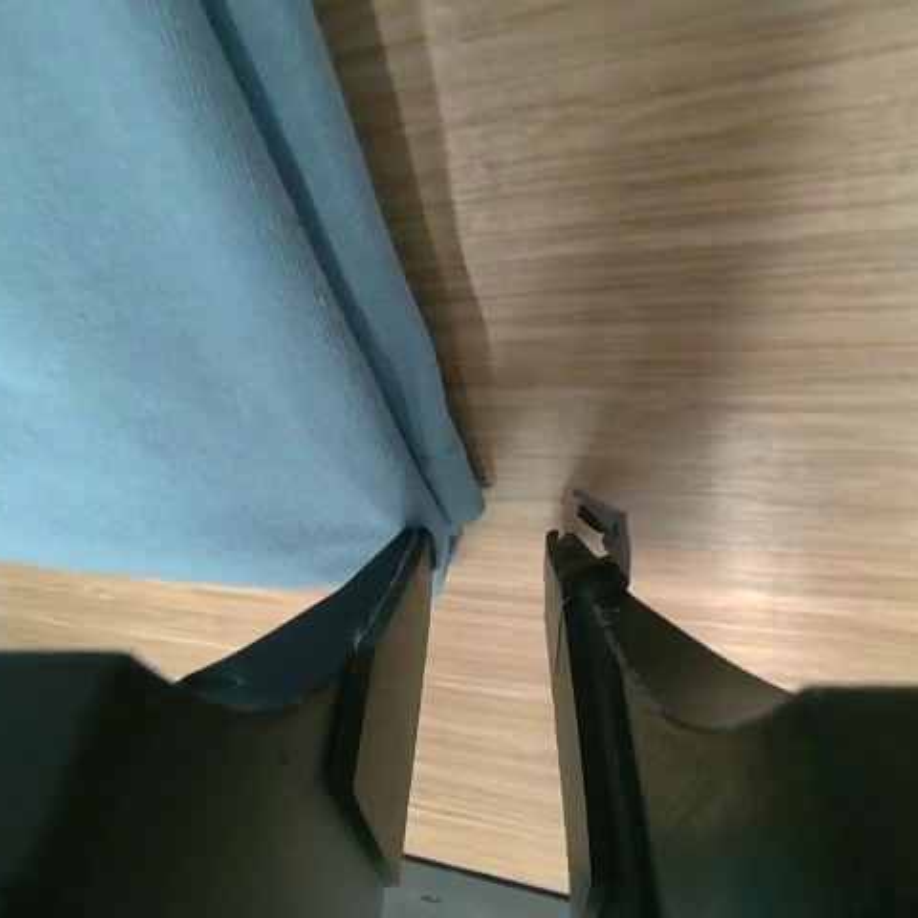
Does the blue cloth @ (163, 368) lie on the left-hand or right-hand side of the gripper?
Left
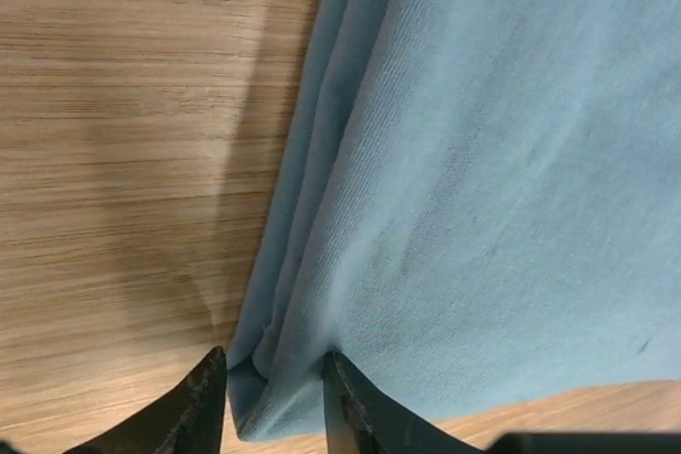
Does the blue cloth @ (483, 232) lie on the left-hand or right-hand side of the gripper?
Right
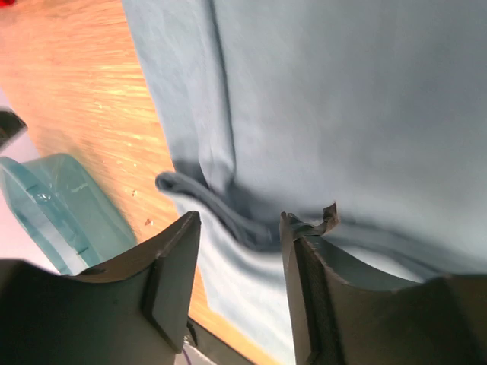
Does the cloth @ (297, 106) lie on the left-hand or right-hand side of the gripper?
Right
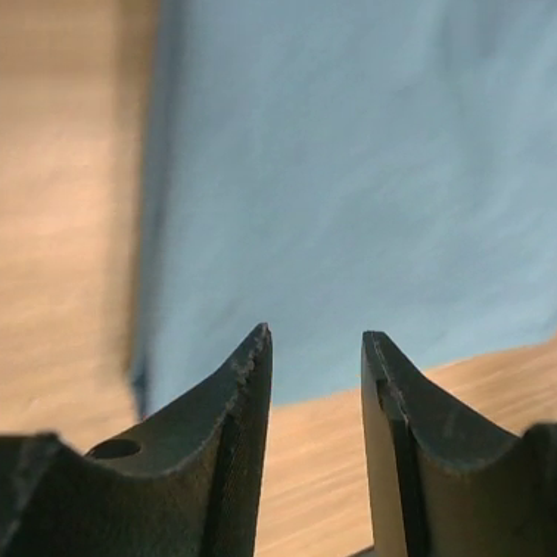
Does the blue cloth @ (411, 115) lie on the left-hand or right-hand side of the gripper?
Right
